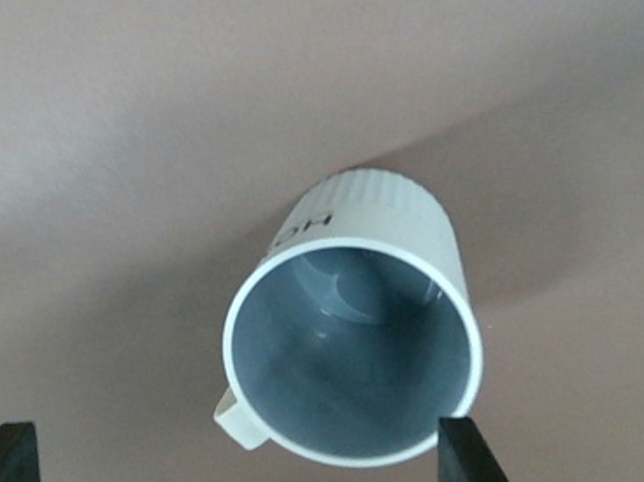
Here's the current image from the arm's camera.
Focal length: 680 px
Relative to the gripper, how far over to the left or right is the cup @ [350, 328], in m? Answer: Right 0.039 metres
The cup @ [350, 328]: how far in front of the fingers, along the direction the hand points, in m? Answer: 0.125 metres
